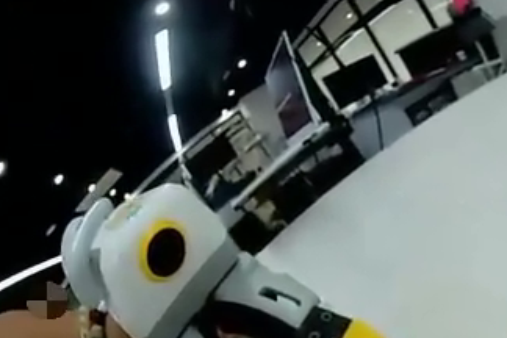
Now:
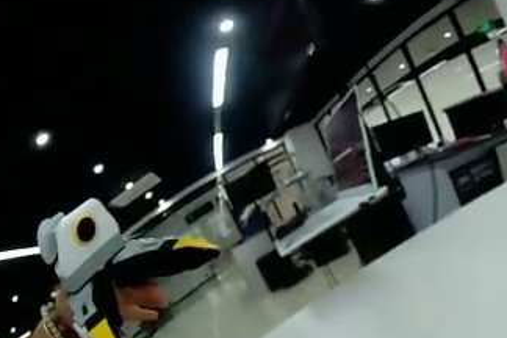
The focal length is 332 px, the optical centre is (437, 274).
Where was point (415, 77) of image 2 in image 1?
[364, 25]
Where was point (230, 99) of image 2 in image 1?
[178, 78]
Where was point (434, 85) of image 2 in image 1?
[384, 29]
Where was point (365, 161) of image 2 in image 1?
[304, 102]
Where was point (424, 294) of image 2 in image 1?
[372, 212]
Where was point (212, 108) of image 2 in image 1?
[161, 92]
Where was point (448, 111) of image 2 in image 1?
[400, 52]
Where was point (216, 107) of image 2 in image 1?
[165, 89]
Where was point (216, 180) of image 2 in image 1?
[178, 161]
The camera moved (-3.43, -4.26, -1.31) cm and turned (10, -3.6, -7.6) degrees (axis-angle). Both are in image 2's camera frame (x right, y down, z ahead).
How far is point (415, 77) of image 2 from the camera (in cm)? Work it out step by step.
Same point in image 1: (364, 25)
Lens distortion: too large to triangulate
Depth by eye ~ 370.0 cm
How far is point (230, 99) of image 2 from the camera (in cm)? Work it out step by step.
Same point in image 1: (178, 78)
Lens distortion: too large to triangulate
Depth by eye ~ 298.4 cm
